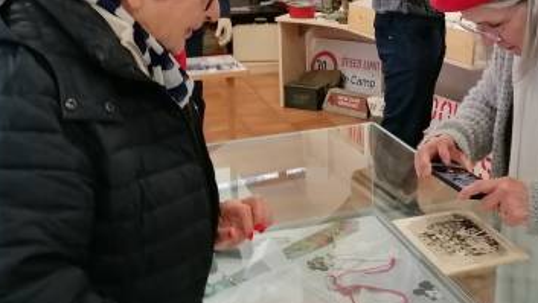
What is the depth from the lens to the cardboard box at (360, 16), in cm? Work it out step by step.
Edge pixels: (365, 0), (365, 36)
True size across the view ≈ 27.5 cm
Apparent size = 36 - 0 = 36 px
Focal length ≈ 640 px
Distance = focal length * true size / apparent size = 640 * 27.5 / 36 = 488.9 cm
